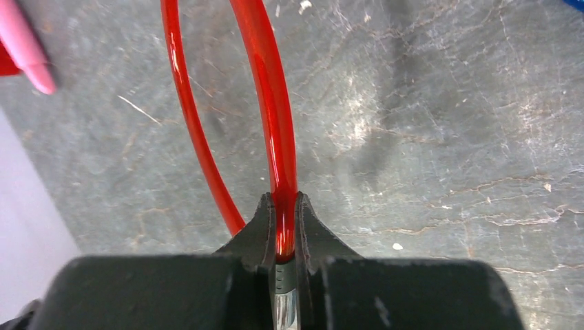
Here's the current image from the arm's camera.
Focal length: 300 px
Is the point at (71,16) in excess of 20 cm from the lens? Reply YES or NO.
YES
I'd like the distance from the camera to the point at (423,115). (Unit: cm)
20.1 cm
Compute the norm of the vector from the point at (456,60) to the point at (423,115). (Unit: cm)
3.8 cm
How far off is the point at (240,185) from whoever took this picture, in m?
0.309 m
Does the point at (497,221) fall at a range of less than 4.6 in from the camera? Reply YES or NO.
NO
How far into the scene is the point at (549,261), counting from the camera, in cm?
19.9 cm
